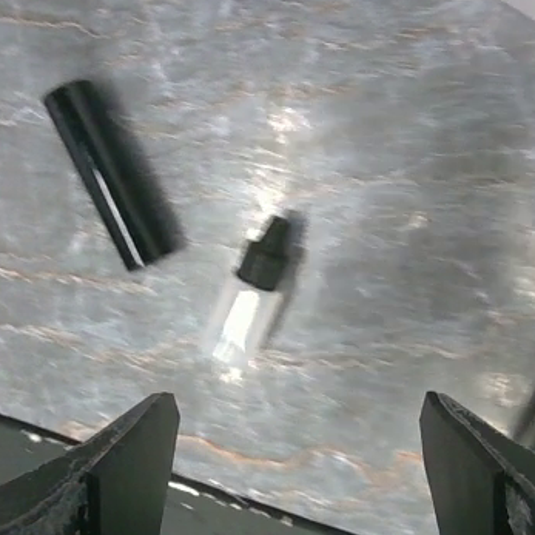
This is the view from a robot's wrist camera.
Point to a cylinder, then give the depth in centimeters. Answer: (x=108, y=170), 20 cm
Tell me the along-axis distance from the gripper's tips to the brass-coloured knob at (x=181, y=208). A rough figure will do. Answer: not found
